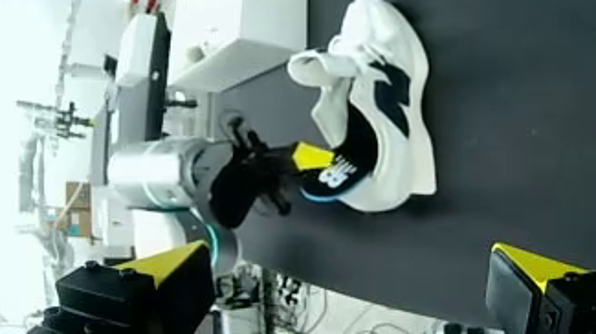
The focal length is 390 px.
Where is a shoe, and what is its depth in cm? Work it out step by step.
Location: (373, 70)
Edge pixels: (311, 111), (421, 97)
Span in the image = √((421 − 311)² + (111 − 97)²) = 111 px
Actual span ≈ 13.5 cm
Distance = focal length × actual span / span in the image = 390 × 13.5 / 111 = 47.4 cm
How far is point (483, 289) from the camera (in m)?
0.398
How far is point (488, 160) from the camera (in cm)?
41.8
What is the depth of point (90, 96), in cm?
381.5
